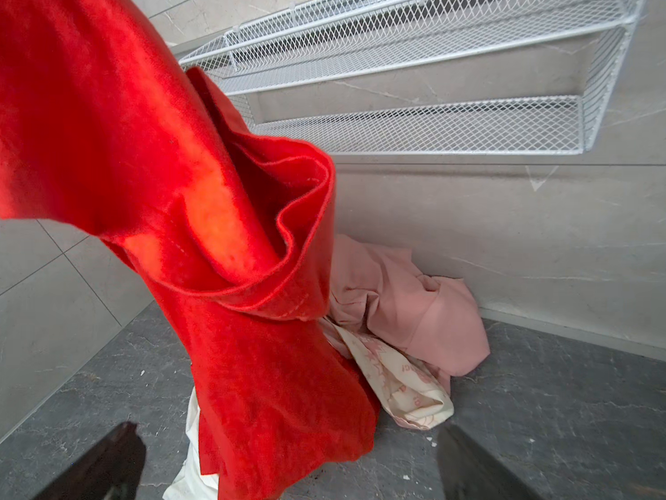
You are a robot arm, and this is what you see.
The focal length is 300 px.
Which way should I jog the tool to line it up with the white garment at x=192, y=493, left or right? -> Left.
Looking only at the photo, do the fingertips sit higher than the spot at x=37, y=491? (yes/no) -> Yes.
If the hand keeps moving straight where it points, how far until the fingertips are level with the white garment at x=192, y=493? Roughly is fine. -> 15 centimeters.
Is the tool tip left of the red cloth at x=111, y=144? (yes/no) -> No.
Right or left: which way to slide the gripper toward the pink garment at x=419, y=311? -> Right.
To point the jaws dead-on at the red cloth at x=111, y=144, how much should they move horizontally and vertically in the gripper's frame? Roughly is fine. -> Left 6 centimeters / up 7 centimeters.
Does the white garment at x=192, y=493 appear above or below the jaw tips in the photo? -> Below.
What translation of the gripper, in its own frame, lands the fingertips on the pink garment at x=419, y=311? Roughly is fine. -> Right 19 centimeters / down 16 centimeters / forward 28 centimeters.
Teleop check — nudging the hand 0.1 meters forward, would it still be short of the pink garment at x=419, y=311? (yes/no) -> Yes.
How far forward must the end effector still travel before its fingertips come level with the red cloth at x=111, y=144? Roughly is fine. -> 5 centimeters.
